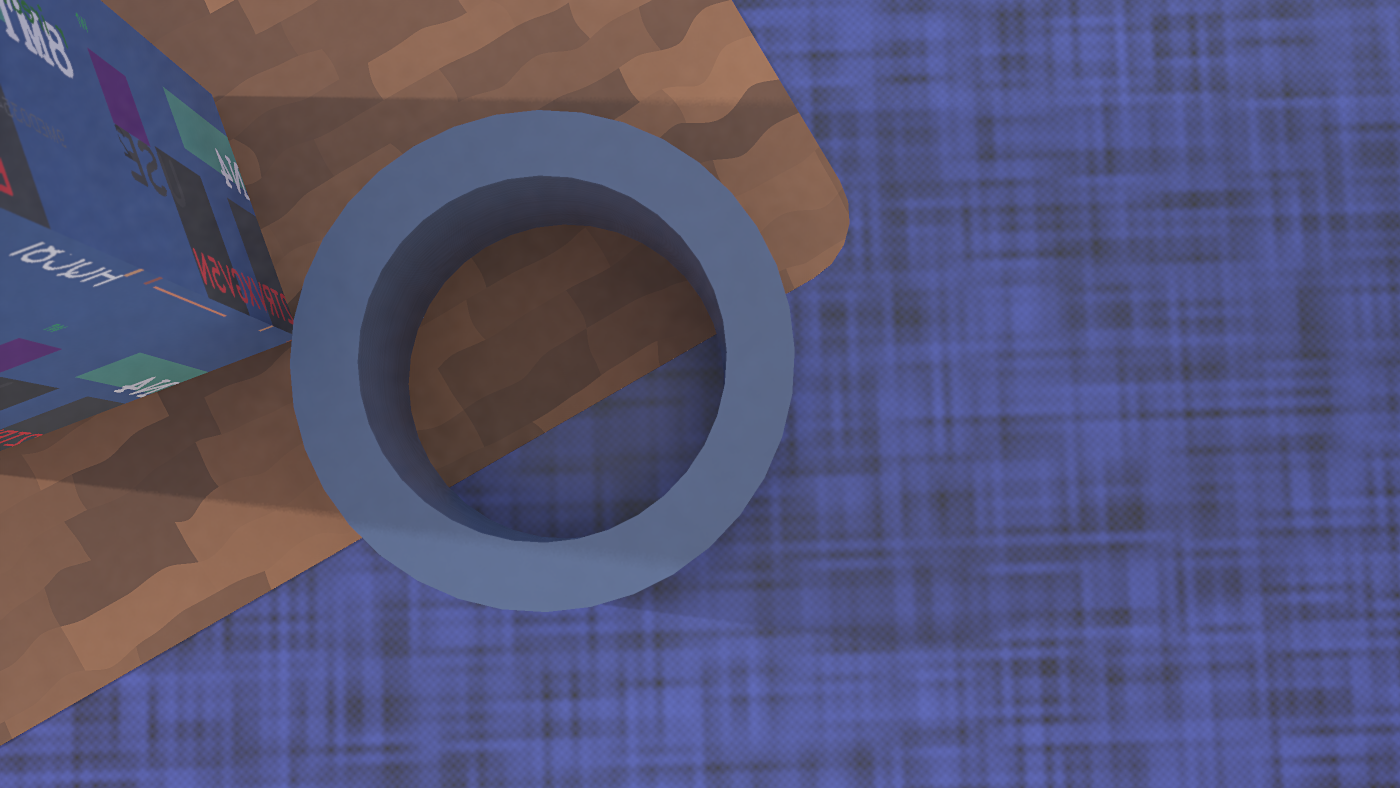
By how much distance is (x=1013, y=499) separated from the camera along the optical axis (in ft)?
1.066

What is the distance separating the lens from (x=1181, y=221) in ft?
1.085

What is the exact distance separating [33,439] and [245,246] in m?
0.074

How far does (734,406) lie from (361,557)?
10.6 centimetres

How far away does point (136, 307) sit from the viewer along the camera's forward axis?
0.257 m

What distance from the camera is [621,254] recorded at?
330 millimetres

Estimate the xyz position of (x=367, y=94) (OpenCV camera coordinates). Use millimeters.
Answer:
(-82, -74, 334)

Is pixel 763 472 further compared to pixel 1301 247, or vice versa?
pixel 1301 247

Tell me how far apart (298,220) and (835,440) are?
0.463 feet

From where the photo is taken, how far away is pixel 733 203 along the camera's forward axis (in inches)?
11.11

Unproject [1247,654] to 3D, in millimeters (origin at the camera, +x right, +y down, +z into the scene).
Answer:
(129, 62, 321)

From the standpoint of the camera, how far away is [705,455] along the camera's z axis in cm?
27.8

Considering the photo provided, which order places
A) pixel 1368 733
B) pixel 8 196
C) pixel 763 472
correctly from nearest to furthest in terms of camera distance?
pixel 8 196, pixel 763 472, pixel 1368 733

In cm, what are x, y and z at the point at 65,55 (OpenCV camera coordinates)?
(-11.2, -6.0, 23.9)

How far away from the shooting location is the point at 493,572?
276mm

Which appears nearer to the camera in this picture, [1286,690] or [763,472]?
[763,472]

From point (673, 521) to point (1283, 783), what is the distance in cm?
16.2

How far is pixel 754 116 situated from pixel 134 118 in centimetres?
14.2

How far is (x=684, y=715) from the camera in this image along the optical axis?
1.053 ft

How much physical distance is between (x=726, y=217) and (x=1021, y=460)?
3.89 inches

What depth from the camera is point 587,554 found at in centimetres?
27.6

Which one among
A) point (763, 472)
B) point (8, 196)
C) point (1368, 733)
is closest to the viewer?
point (8, 196)
